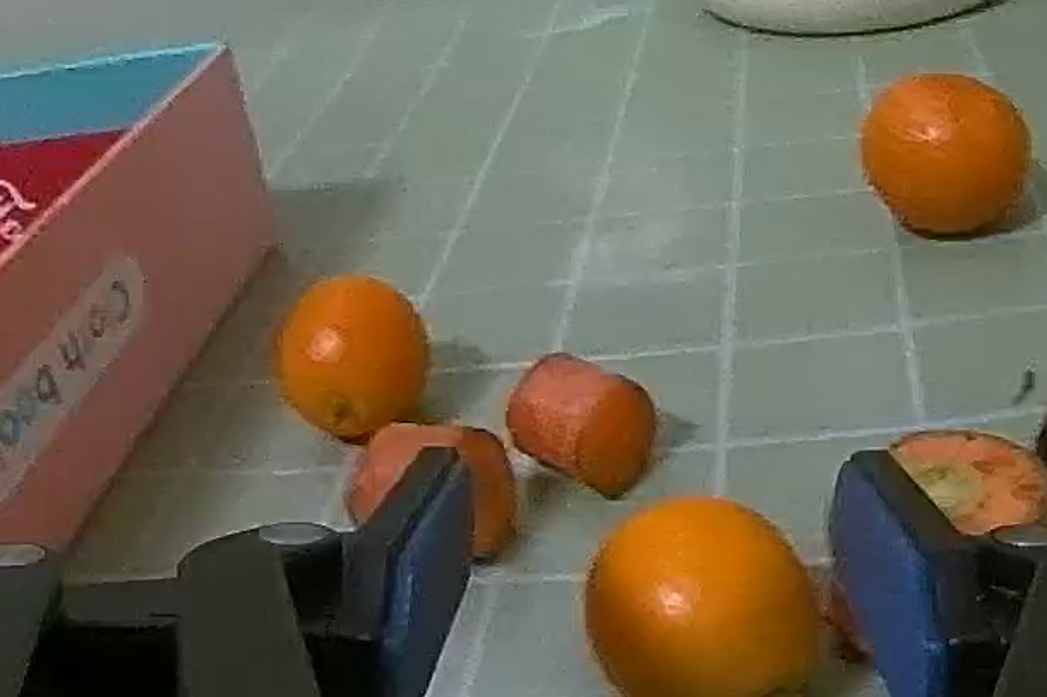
After trading the spots of the large orange near (698, 591) and the smaller fruit near (355, 336), which way would the smaller fruit near (355, 336) have moved in the picture, right or left? Answer: right
To guide a person at the camera from the large orange near (698, 591) to the smaller fruit near (355, 336), do I say go left or right? Answer: left
In the OpenGL convention, where the camera looks down the negative z axis, which object has a z value nearer to zero, the smaller fruit near (355, 336) or the large orange near (698, 591)? Answer: the large orange
